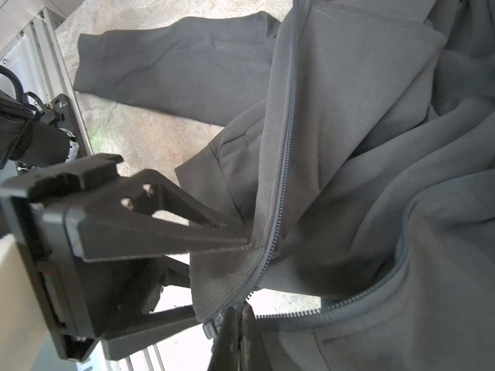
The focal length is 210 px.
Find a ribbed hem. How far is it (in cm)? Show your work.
Pixel: (90, 41)
Opposite edges: (84, 92), (90, 35)
Span in pixels = √((90 − 84)² + (92 − 35)²) = 57 px
Actual span ≈ 10.8 cm
Distance = focal length × actual span / span in pixels = 210 × 10.8 / 57 = 39.8 cm
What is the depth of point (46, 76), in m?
0.420
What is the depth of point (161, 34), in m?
0.340
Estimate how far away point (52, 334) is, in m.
0.116
